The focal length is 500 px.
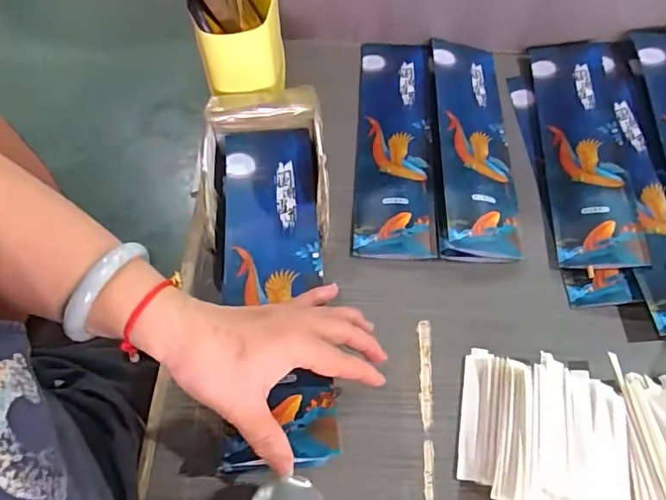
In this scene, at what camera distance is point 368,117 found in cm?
51.5

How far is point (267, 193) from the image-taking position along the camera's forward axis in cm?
43.2

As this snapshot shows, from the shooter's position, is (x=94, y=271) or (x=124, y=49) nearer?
(x=94, y=271)

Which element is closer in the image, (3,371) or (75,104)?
(3,371)

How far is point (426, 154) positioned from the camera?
1.601 ft

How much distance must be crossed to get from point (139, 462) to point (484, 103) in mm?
457

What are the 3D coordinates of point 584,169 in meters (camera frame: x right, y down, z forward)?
(0.240, -0.077, 0.462)

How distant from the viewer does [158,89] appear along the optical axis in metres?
1.547

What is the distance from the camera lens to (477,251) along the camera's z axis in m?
0.423

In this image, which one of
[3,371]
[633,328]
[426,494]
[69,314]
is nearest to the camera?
[3,371]

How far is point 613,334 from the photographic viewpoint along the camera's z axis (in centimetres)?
40.2

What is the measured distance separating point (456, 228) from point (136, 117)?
1.363 metres

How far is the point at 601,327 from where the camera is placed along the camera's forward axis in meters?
0.405

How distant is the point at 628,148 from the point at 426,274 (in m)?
0.240

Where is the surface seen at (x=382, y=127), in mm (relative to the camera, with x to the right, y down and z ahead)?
(51, -125, 505)

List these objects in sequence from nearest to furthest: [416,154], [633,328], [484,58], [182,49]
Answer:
[633,328] < [416,154] < [484,58] < [182,49]

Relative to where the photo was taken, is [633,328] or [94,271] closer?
[94,271]

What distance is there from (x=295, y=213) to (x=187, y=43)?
1.358 metres

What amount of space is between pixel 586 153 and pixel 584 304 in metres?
0.155

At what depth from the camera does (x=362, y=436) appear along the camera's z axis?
369mm

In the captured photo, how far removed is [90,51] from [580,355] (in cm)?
181.2

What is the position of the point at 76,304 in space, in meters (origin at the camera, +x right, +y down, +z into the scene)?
(-0.149, 0.032, 0.298)

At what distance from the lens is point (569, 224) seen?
442 mm
